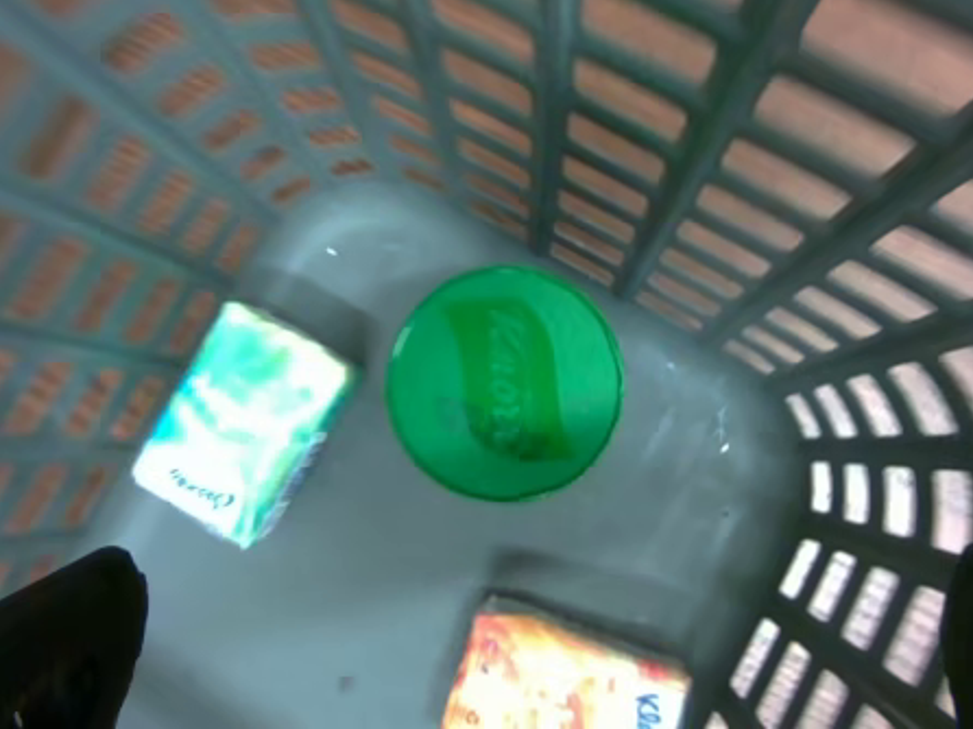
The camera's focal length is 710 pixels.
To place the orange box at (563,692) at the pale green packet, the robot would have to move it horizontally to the left in the image.
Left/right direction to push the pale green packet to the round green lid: right.
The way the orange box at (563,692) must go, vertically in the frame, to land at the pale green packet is up.
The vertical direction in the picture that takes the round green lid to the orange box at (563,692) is down.
